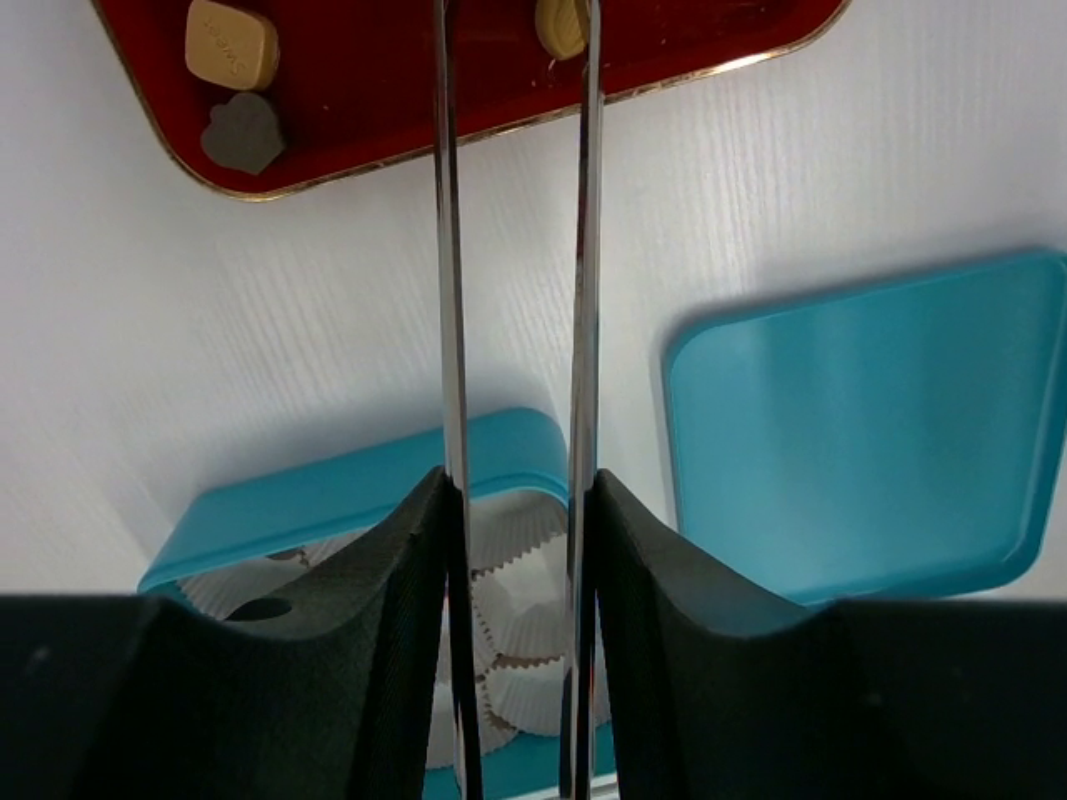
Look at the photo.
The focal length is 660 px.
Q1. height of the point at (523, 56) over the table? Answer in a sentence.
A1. It's 0.000 m up.

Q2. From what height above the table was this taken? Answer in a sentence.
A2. It's 0.259 m up.

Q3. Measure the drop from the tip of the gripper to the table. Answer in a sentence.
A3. The drop is 0.134 m.

